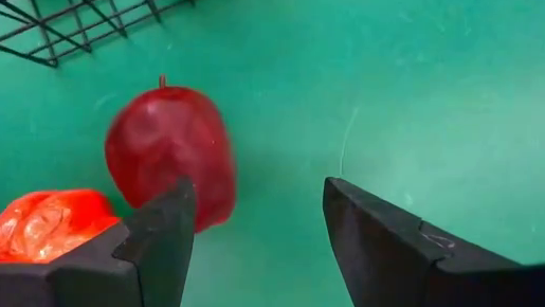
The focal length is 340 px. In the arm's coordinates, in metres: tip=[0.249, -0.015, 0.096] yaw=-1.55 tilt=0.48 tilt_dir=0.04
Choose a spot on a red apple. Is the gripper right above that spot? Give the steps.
Red apple: at (170, 154)
Where the gripper would land: (248, 183)
Error right in the picture ~ -0.038 m
Error up in the picture ~ 0.015 m
Picture right, in the arm's axes = (cos(yaw), sin(yaw)) = (cos(-1.55), sin(-1.55)) = (0.021, -1.000)
Picture up, in the arm's axes = (-sin(yaw), cos(yaw)) = (1.000, 0.021)
Move = error right * picture right + error up * picture up = -0.038 * (0.021, -1.000) + 0.015 * (1.000, 0.021) = (0.014, 0.038) m
New position = tip + move = (0.249, -0.015) + (0.014, 0.038) = (0.263, 0.023) m
Distance to move = sqrt(0.014**2 + 0.038**2) = 0.040 m
Lined up (within 0.02 m)? 0.040 >= 0.02, so no
